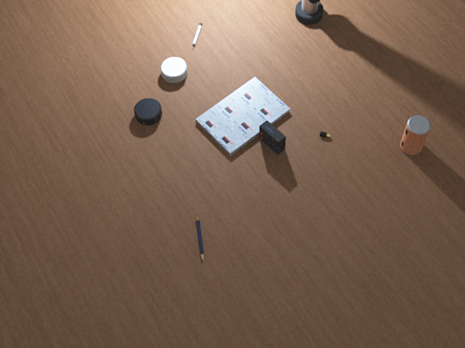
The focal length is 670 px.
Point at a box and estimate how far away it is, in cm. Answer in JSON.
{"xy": [272, 137], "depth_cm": 197.1}
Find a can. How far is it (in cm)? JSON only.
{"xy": [174, 69], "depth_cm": 215.1}
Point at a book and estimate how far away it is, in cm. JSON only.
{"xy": [242, 115], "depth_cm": 207.9}
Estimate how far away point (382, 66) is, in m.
2.172
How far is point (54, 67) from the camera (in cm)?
221.9
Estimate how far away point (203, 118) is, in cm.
207.9
